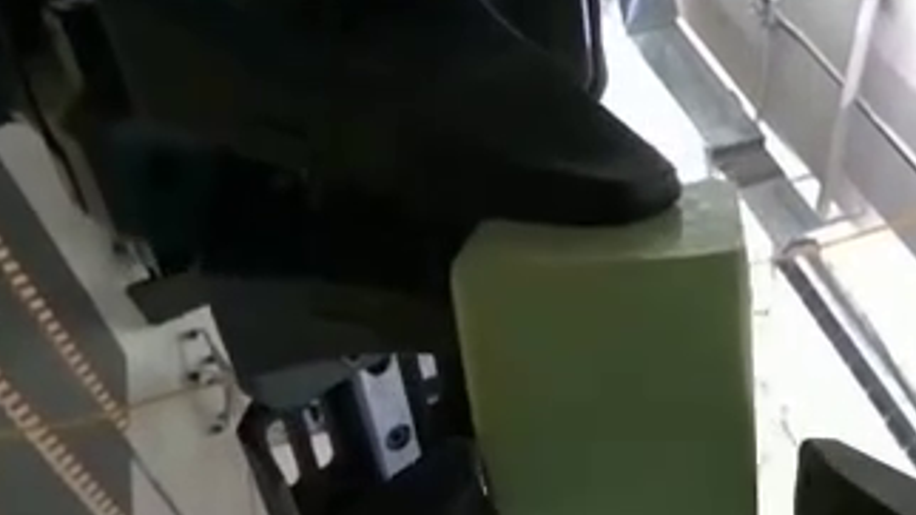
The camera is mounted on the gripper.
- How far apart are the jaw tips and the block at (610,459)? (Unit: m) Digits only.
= 0.012
